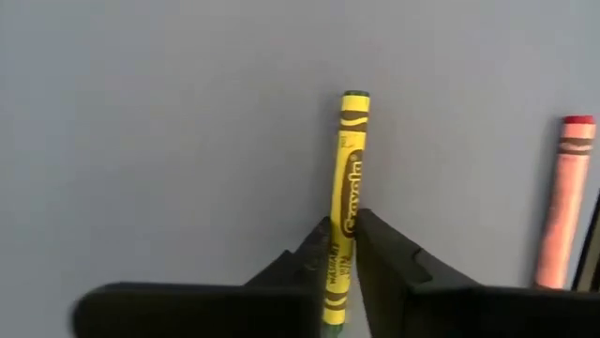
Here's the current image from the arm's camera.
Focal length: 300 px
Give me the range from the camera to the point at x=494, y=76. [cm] 10 centimeters
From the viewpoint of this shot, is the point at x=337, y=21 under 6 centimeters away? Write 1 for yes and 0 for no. 0
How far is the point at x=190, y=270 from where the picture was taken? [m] 0.10 meters
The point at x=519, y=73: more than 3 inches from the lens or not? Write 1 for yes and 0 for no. 1
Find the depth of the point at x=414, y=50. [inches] 4 inches
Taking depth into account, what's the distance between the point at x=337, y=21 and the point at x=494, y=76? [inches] 2 inches
